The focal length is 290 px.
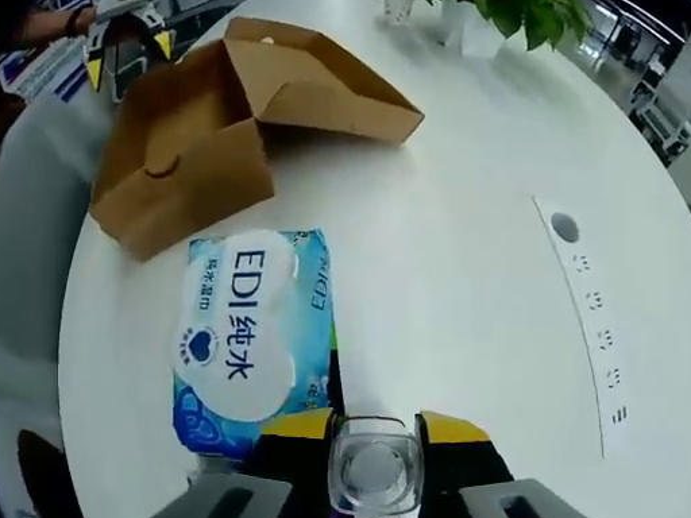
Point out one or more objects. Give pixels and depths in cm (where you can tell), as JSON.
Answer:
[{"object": "box", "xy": [205, 135]}, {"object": "pack", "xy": [250, 335], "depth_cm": 13.6}]

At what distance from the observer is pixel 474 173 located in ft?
0.900

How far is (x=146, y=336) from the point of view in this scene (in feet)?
0.657

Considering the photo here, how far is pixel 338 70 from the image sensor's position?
1.094ft

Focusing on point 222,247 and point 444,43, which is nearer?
point 222,247

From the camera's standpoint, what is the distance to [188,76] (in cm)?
32.2

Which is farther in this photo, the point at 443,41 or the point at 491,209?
the point at 443,41

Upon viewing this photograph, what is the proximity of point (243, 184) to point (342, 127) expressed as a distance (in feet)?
0.311

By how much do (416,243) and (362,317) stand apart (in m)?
0.079

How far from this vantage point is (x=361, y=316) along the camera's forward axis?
20.8 centimetres

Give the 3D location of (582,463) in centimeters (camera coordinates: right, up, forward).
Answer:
(20.7, -18.1, 13.6)

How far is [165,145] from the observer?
310 millimetres

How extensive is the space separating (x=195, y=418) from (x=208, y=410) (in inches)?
0.50

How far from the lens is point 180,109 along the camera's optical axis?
0.350 meters

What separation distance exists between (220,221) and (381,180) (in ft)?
0.516

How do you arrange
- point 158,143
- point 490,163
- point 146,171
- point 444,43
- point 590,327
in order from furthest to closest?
point 444,43
point 158,143
point 490,163
point 590,327
point 146,171

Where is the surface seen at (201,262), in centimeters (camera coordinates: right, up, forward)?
(-8.8, -0.1, 16.0)

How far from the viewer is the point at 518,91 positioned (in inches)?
15.01
